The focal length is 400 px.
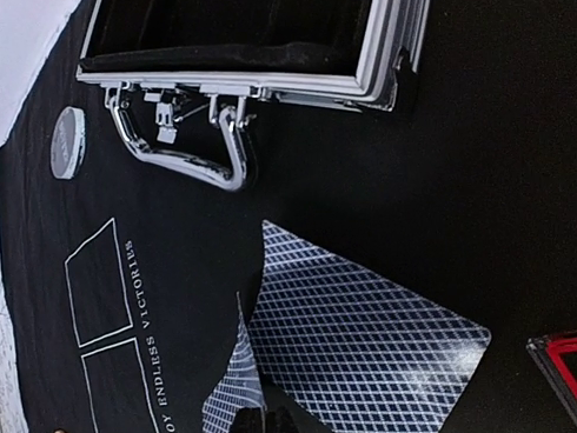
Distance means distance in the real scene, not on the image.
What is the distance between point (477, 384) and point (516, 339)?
0.059 feet

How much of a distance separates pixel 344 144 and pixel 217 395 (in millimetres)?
124

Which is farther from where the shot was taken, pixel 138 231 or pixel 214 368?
pixel 138 231

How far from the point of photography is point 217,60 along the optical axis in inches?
5.02

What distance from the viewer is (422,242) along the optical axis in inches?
4.66

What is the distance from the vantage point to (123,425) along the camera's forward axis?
0.746 feet

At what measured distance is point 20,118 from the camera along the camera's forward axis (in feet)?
1.399

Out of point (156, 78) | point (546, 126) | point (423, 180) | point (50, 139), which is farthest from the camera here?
point (50, 139)

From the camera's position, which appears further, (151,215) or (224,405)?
(151,215)

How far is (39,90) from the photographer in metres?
0.377

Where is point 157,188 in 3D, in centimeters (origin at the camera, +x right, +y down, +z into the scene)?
(-7.0, -1.5, 20.6)

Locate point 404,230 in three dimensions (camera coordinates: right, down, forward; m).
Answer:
(0.036, 0.004, 0.123)

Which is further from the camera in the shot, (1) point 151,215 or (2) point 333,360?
(1) point 151,215

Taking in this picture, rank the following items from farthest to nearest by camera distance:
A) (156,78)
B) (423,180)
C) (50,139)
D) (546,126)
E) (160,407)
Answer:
(50,139) → (160,407) → (156,78) → (423,180) → (546,126)

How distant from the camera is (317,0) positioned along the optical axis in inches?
5.25

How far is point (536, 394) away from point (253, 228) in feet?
0.391

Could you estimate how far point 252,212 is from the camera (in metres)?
0.162

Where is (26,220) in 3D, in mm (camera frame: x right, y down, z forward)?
(-284, 4, 372)

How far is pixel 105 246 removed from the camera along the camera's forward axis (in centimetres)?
24.3

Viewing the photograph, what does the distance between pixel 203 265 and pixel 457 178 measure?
117mm

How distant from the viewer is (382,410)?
12.1cm

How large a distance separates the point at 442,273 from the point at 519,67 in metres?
0.066

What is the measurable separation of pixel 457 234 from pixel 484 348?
0.113 feet
